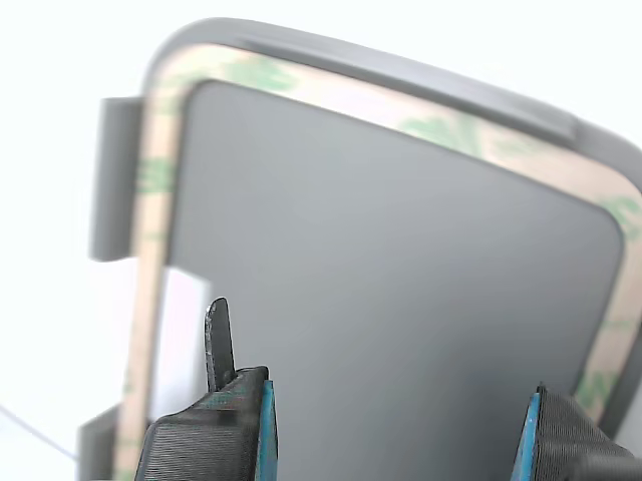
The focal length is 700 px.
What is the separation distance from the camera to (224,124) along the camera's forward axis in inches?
8.87

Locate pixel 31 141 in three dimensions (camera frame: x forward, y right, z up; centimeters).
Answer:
(28.2, -13.7, 5.2)

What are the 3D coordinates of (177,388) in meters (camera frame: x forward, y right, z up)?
(0.261, -0.061, -0.052)

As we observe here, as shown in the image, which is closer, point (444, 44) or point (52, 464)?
point (444, 44)

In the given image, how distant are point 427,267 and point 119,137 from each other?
116mm

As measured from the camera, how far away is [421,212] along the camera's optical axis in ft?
0.687

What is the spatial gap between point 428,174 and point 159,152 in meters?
0.095

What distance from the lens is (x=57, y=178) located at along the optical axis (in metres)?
0.278

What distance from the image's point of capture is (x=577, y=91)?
196 millimetres

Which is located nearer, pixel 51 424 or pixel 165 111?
pixel 165 111

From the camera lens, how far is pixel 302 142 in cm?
21.6

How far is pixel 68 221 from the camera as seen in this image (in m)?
0.280

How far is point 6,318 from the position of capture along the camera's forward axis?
12.17 inches

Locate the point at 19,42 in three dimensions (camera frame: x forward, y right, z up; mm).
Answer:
(276, -147, 101)

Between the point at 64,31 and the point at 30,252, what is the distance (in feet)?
0.339

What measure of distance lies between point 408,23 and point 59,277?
0.613 ft

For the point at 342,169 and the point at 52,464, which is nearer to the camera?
the point at 342,169

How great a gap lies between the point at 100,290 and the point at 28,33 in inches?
4.95

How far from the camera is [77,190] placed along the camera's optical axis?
27.5cm

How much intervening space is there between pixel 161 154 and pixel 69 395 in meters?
0.139

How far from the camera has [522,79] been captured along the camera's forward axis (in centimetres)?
20.2
